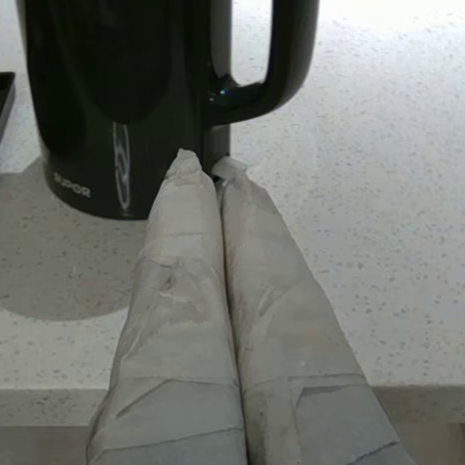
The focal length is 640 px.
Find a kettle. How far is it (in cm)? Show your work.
Position in the image: (120, 29)
Opposite edges: (24, 49), (313, 49)
Span in pixels = 313 - 24 = 289 px
Actual span ≈ 16.5 cm
Depth = focal length · actual span / span in pixels = 640 · 16.5 / 289 = 36.5 cm
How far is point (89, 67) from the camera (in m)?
0.36
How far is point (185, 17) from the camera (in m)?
0.34
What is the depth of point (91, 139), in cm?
39.1
